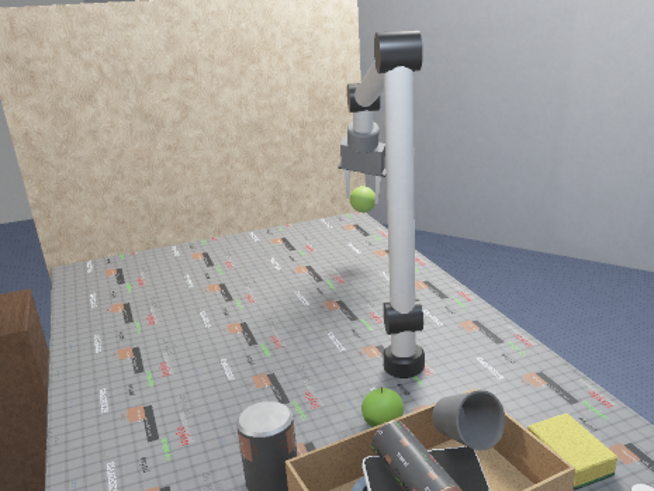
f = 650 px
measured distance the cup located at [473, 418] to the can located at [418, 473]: 16.8 cm.
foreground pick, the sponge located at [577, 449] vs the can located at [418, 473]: The can.
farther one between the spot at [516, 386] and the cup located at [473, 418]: The spot at [516, 386].
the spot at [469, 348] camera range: 117.3 cm.
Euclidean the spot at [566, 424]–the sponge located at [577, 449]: 5.5 cm.
